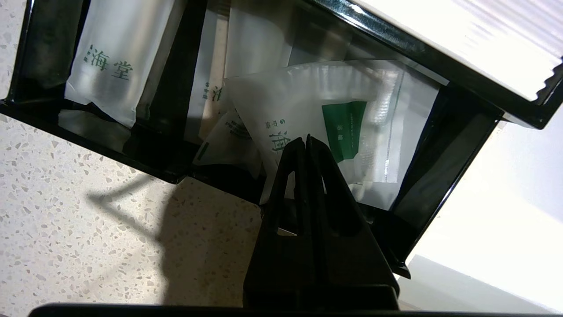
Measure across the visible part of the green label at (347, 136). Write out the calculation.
Real span ≈ 3.1 cm
Opposite edges: (343, 103), (350, 159)
Apparent span = √((350 - 343)² + (159 - 103)²) = 56 px
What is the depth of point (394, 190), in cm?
16.8
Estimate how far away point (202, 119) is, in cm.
16.2
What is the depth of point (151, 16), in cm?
14.3
